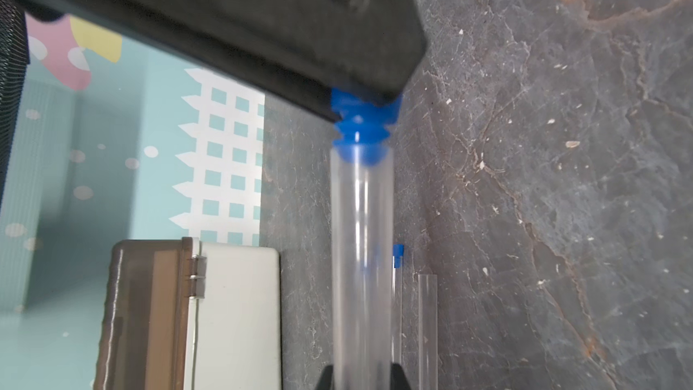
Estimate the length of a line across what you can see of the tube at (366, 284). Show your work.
True span ≈ 1.4 cm
Edges: (332, 284), (391, 284)
Apparent span = 391 − 332 = 59 px
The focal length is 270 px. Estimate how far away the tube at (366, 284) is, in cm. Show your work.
Distance from the camera = focal length × true span ÷ apparent span = 270 × 1.4 ÷ 59 = 6.4 cm
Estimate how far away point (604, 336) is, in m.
0.140
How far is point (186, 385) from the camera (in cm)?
33.6
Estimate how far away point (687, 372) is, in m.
0.118
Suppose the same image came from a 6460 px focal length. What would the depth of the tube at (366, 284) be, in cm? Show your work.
Distance from the camera = focal length × true span ÷ apparent span = 6460 × 1.4 ÷ 59 = 153.3 cm
